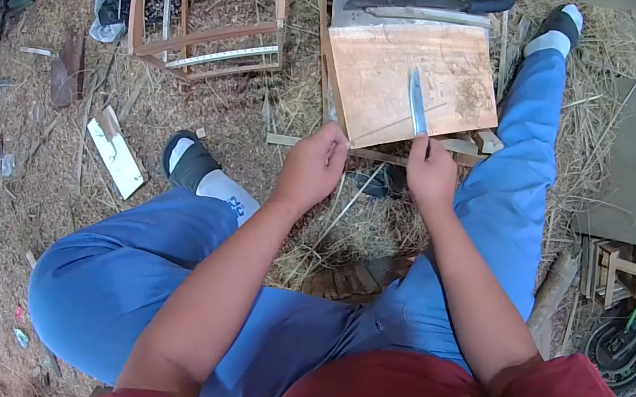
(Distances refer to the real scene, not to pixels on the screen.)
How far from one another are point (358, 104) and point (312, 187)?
0.488 ft

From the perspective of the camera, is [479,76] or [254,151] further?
[254,151]

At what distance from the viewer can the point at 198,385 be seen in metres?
0.248

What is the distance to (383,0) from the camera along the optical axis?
481 mm

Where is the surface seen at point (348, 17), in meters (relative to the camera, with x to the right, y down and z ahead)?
(0.038, -0.301, 0.489)

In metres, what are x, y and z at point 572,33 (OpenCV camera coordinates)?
(0.679, -0.503, 0.644)

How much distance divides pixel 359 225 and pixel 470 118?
350 millimetres

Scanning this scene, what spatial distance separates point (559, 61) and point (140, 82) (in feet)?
3.307

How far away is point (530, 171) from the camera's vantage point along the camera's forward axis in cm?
47.0

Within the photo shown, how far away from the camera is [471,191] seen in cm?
51.1

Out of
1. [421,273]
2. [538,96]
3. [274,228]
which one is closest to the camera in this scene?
[274,228]

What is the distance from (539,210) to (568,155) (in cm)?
41.6

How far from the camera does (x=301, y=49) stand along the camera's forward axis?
707mm

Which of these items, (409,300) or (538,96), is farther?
(538,96)

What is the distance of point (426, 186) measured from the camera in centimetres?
45.1

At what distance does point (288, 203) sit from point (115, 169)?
53.3 centimetres

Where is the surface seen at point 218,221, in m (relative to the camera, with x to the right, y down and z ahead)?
(-0.172, 0.036, 0.552)

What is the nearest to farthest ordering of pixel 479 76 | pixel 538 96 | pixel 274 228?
pixel 274 228 < pixel 479 76 < pixel 538 96

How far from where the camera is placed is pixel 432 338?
0.379 m

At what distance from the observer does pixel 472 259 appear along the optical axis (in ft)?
1.283

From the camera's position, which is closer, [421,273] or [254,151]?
[421,273]

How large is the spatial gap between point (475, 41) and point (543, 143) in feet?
0.744

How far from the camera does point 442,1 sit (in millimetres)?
504
